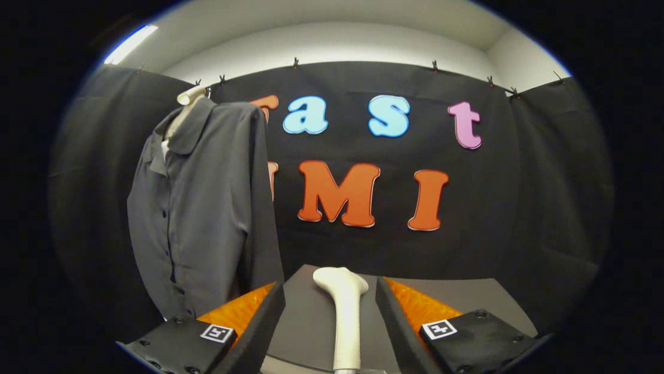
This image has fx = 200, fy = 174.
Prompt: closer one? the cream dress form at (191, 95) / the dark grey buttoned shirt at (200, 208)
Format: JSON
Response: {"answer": "dark grey buttoned shirt"}

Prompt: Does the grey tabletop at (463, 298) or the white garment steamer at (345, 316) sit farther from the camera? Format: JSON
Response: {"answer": "grey tabletop"}

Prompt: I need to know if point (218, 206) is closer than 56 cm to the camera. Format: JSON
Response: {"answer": true}

